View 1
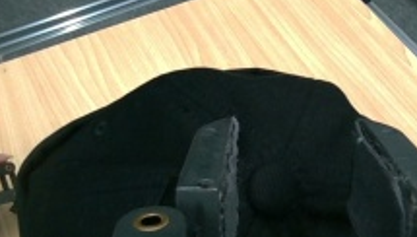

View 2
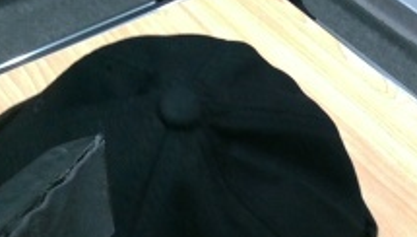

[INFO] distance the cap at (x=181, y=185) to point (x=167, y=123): 1 inch
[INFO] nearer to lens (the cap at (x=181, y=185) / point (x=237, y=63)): the cap at (x=181, y=185)
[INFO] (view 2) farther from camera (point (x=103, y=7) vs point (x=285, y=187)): point (x=103, y=7)
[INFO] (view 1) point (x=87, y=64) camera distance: 19 inches
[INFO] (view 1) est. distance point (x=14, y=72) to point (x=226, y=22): 10 inches
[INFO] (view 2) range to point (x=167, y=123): 6 inches
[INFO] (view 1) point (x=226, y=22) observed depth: 21 inches
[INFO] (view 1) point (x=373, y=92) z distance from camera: 19 inches
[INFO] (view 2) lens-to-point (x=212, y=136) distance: 6 inches
